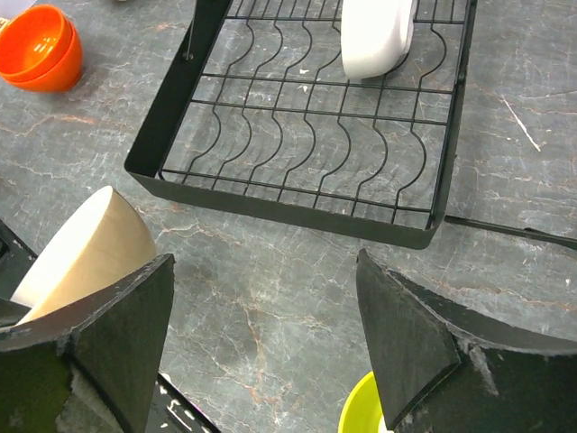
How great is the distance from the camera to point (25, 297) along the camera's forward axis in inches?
10.56

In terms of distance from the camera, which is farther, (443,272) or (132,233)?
(443,272)

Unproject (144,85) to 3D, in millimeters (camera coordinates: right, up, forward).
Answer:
(-188, 171, 498)

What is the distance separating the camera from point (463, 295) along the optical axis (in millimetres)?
333

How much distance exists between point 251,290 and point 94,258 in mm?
179

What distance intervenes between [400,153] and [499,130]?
0.094m

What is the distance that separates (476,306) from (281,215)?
0.592ft

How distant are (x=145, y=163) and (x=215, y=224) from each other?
9.3 centimetres

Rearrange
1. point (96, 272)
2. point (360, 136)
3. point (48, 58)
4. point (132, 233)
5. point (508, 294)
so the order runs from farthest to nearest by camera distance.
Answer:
1. point (48, 58)
2. point (360, 136)
3. point (508, 294)
4. point (132, 233)
5. point (96, 272)

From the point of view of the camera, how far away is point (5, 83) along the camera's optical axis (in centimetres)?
55.7

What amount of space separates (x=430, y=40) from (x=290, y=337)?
0.333 metres

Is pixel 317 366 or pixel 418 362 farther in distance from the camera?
pixel 317 366

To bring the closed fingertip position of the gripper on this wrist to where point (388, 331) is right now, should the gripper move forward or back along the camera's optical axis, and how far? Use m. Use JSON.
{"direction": "back", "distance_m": 0.039}

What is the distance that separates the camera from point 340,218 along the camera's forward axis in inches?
12.27

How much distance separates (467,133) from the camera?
1.274 feet

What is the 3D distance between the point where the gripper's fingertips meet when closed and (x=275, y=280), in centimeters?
22.3

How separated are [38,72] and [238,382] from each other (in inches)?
16.98

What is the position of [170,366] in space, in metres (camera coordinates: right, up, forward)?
(-0.110, -0.140, 0.355)

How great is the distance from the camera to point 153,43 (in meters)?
0.523

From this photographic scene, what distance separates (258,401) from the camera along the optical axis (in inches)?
13.02

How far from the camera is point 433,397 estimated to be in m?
0.081

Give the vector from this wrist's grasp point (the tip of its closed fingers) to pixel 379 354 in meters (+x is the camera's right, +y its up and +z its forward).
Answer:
(0.036, -0.024, -0.031)

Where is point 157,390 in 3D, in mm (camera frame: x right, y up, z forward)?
(-120, -159, 349)

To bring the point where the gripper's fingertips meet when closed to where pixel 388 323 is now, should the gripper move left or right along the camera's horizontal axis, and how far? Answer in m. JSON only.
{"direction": "right", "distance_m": 0.037}

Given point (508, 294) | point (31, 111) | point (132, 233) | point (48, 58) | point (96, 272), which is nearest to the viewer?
point (96, 272)

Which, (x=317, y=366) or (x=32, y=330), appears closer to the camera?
(x=32, y=330)

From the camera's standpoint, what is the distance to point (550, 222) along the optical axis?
0.342 meters
